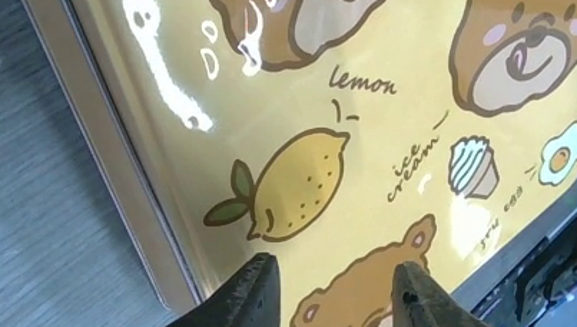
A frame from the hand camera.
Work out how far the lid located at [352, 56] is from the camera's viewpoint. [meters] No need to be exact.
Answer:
It's roughly 0.15 meters from the lens.
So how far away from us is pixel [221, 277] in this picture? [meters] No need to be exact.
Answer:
0.15 meters or so.
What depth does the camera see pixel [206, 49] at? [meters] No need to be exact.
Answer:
Around 0.12 meters.
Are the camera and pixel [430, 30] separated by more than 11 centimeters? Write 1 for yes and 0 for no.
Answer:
1
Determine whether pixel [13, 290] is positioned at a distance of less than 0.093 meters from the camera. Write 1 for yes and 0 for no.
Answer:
0
